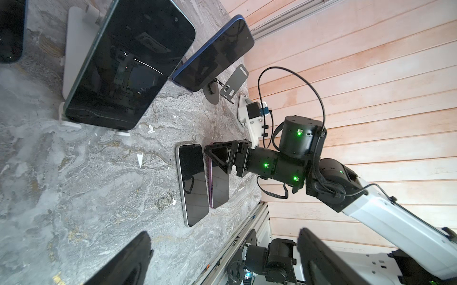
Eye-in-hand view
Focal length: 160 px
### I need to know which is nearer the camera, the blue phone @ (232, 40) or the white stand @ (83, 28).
the white stand

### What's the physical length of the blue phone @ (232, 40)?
approximately 14.5 centimeters

